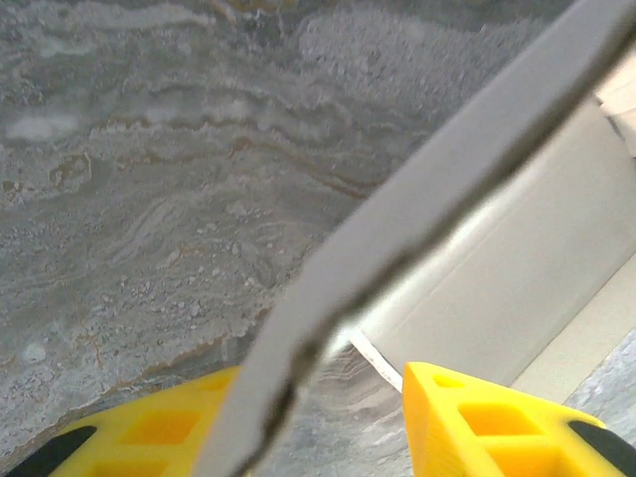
Give me the range from the camera to point x=381, y=60. -> Approximately 21.1 centimeters.
Tell me how far into the scene point x=10, y=254 sits, measured from the camera. -> Approximately 19.3 centimeters.
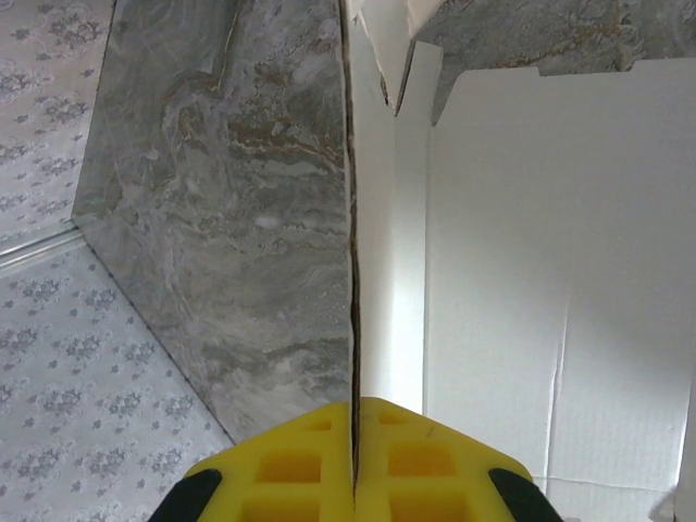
Give me the range from the camera to point x=599, y=323. -> Approximately 20.8 centimeters.
Tell me how far into the scene point x=593, y=24 sits, measured from the camera. -> Approximately 20.2 centimeters.
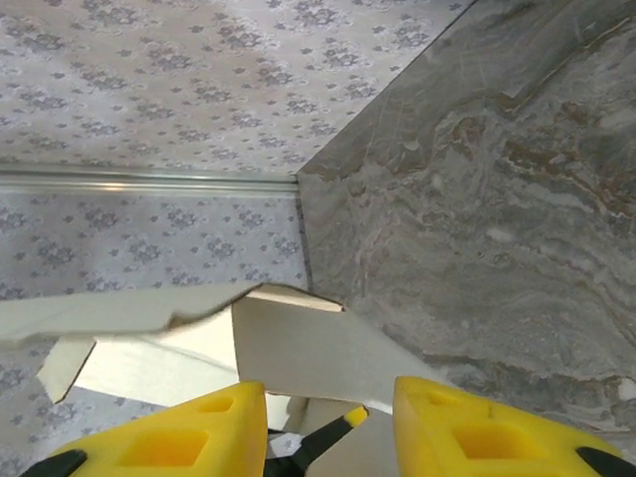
Give me the range from the camera to point x=226, y=85. -> Approximately 57.9 centimeters.
Tell me how far into the scene point x=122, y=106 sits, measured from the camera. -> Approximately 58.9 centimeters.
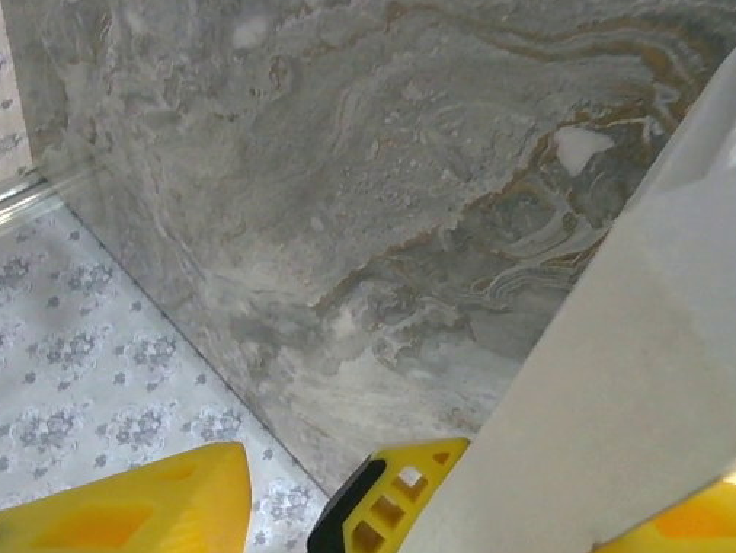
Give me the range from the camera to point x=435, y=200. -> Approximately 26.9 centimeters.
Tell me how far into the scene point x=720, y=54 sits, measured from the camera. -> Approximately 15.8 centimeters.
